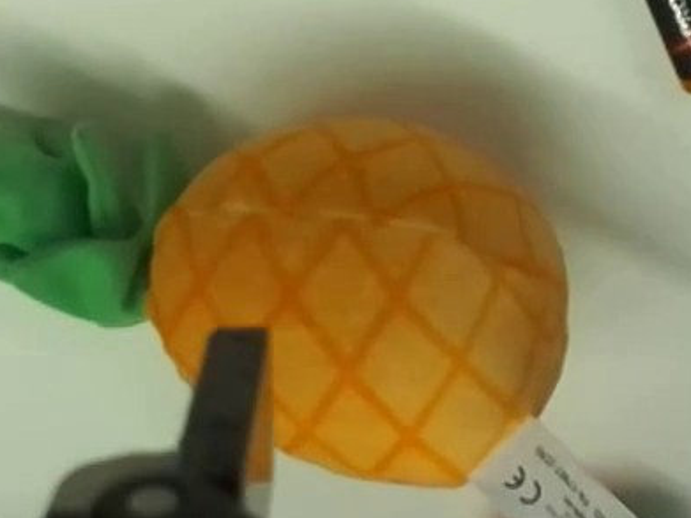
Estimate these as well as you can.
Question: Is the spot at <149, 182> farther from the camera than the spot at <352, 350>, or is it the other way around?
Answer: The spot at <149, 182> is further.

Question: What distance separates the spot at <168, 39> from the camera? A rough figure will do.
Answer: Roughly 331 mm from the viewpoint.

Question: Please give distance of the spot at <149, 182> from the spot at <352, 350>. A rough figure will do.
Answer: That's roughly 85 mm.

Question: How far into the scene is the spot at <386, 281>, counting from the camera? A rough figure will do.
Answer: Roughly 268 mm from the viewpoint.

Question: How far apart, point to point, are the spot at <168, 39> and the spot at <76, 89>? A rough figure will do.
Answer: About 31 mm.

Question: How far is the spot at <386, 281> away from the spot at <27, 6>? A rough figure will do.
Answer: Looks like 132 mm.

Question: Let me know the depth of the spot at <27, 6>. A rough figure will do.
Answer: Looks like 333 mm.

